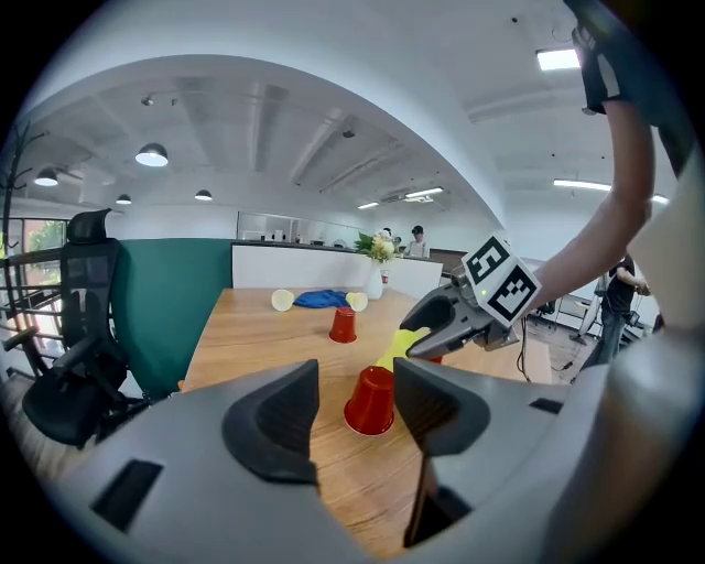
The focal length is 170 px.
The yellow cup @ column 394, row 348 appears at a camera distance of 0.24 m.
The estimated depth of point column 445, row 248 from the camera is 4.67 m.
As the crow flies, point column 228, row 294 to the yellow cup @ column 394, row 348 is 0.68 m.
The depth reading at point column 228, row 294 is 0.59 m.
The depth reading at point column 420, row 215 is 5.16 m.
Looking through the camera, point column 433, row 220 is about 4.86 m away.
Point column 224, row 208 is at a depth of 4.29 m.
